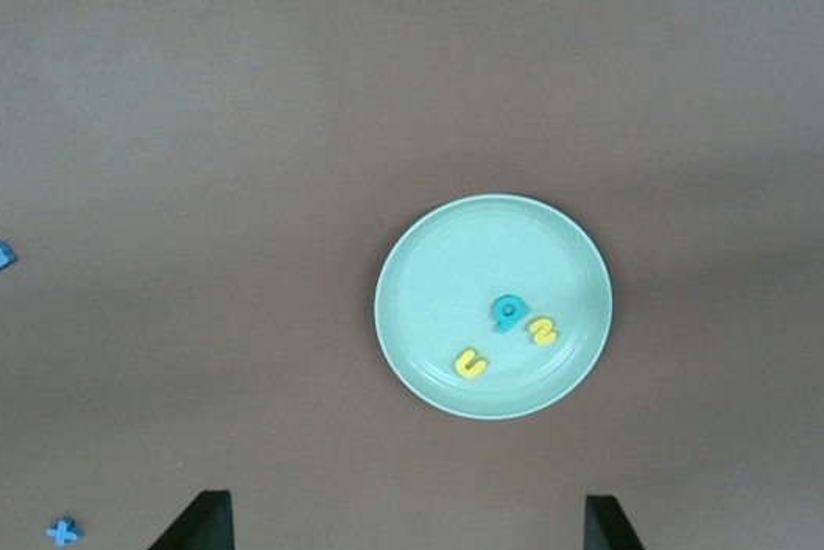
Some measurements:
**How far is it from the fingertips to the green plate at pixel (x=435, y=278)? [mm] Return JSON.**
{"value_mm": 358}

